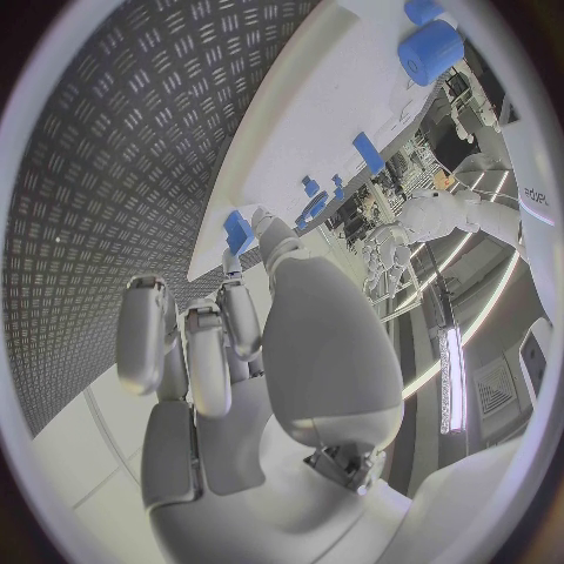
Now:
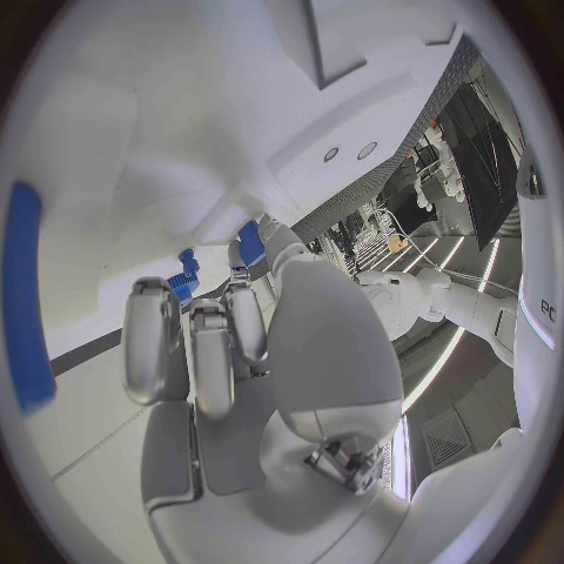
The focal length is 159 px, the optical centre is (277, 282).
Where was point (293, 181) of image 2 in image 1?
[378, 139]
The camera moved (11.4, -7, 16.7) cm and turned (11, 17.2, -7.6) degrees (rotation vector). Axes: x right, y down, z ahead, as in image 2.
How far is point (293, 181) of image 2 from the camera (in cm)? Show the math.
Match in image 1: (378, 139)
Lens distortion: too large to triangulate
Depth by eye: about 11.5 cm
